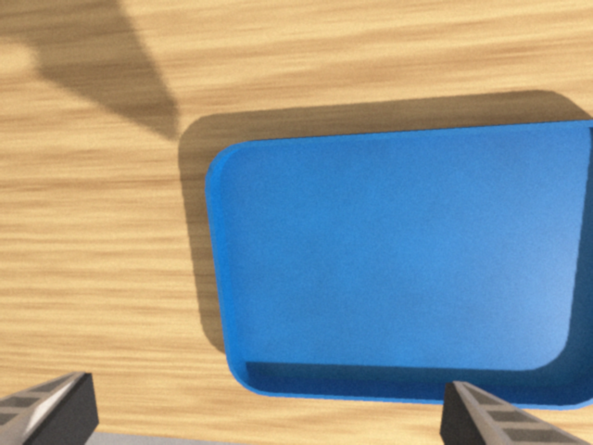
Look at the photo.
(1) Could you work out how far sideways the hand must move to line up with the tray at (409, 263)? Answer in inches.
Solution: 2.4 inches to the right
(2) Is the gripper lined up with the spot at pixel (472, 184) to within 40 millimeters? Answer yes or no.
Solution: no
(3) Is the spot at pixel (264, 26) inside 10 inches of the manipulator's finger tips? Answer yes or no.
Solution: yes
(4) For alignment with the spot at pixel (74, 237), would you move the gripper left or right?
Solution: left
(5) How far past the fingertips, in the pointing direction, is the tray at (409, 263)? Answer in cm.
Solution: about 9.3 centimeters
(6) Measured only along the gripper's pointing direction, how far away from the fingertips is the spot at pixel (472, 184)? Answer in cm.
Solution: about 9.0 centimeters
